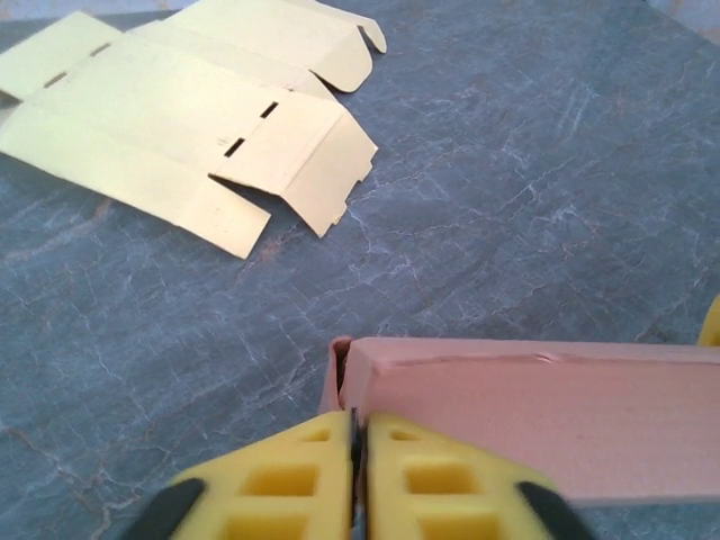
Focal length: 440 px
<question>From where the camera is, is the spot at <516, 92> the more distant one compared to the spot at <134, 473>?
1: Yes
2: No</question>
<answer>1</answer>
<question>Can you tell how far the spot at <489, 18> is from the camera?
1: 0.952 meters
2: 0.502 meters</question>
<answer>2</answer>
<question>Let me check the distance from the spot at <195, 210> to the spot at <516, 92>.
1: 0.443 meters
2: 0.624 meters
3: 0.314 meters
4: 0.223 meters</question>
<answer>3</answer>
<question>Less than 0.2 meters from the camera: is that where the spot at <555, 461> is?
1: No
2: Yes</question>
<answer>2</answer>
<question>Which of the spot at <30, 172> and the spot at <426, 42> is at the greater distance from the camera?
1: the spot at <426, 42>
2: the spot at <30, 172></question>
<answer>1</answer>
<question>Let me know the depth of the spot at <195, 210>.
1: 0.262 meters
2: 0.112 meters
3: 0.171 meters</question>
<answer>1</answer>
